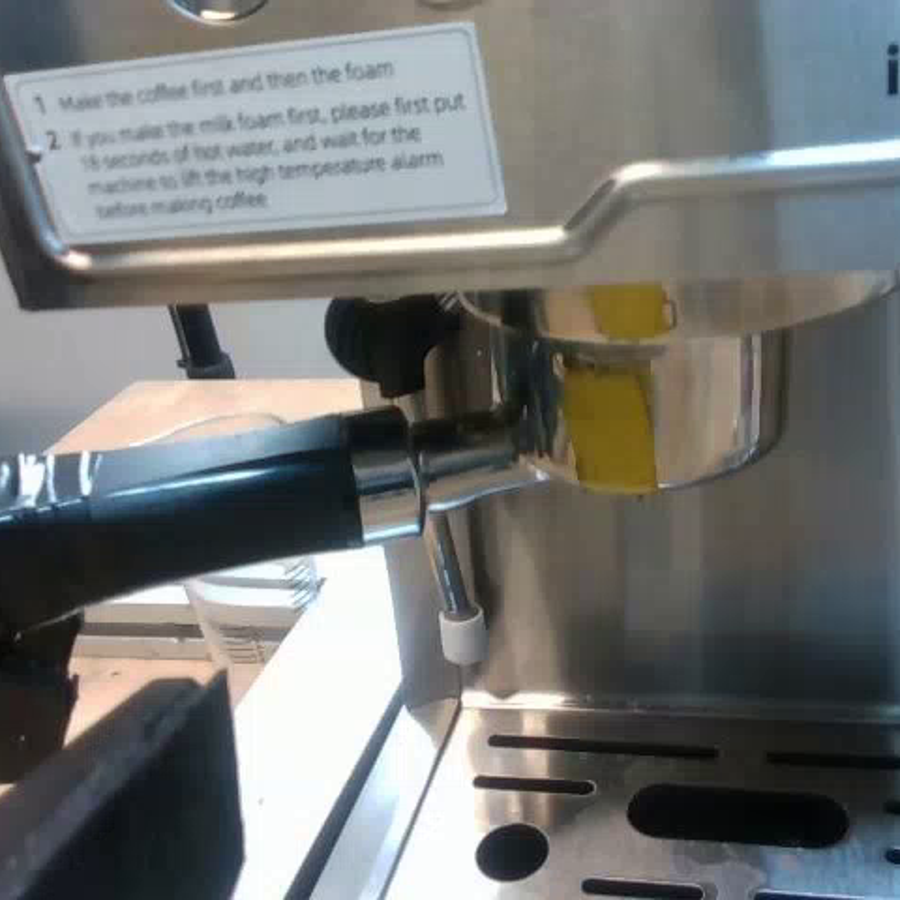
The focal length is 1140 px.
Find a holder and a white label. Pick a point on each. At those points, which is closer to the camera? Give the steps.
Holder: pixel (659, 404), depth ≈ 21.9 cm
White label: pixel (265, 122), depth ≈ 16.0 cm
Comparison: 16.0 < 21.9
Closer: white label
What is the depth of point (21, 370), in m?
1.33
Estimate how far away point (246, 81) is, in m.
0.16
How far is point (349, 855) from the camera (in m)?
0.31
